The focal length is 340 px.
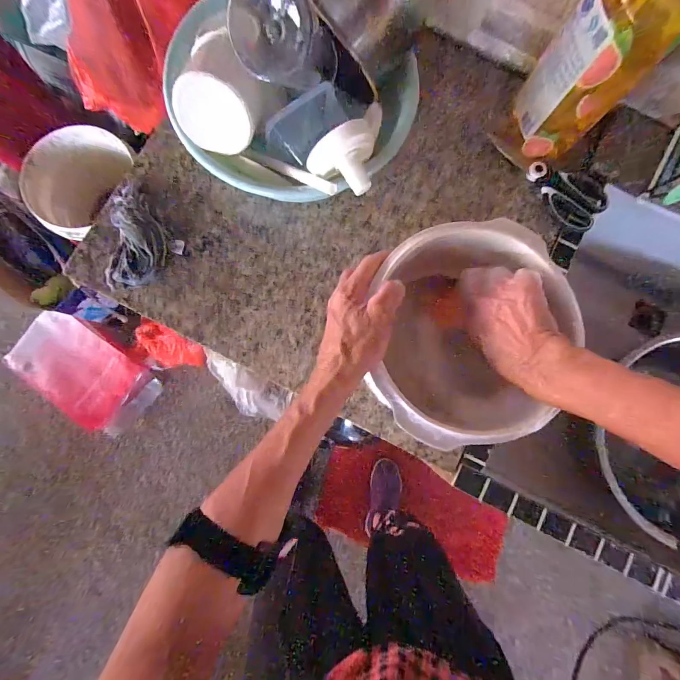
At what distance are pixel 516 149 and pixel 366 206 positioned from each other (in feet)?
0.804

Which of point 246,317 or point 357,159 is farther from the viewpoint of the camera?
point 246,317

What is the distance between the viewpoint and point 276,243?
48.6 cm

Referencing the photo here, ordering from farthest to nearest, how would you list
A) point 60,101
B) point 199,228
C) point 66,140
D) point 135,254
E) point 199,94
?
1. point 60,101
2. point 66,140
3. point 199,228
4. point 135,254
5. point 199,94

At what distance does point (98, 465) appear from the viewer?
1062mm

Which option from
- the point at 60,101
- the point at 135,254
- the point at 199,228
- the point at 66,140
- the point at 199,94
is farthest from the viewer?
the point at 60,101

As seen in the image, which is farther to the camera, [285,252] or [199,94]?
[285,252]

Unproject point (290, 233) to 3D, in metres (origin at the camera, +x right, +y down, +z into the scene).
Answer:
(-0.072, -0.154, 0.487)

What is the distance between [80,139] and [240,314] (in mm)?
819

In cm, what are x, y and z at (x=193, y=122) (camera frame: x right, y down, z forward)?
(-16.3, -24.1, 37.6)

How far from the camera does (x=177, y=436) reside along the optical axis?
3.747 feet

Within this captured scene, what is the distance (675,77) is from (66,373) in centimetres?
160.8

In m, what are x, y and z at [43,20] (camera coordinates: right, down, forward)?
(-0.504, -0.543, 0.575)

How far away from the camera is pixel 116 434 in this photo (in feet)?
3.545

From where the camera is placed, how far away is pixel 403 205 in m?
0.497

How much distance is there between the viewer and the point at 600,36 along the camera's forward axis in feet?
1.151

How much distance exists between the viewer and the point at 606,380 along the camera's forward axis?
248 millimetres

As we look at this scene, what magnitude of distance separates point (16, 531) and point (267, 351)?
38.12 inches

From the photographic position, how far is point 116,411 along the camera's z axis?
3.650 feet

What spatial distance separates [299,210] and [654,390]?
0.438 metres

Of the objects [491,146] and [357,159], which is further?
[491,146]

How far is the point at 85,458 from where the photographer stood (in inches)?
40.57

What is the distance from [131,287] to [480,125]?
565mm
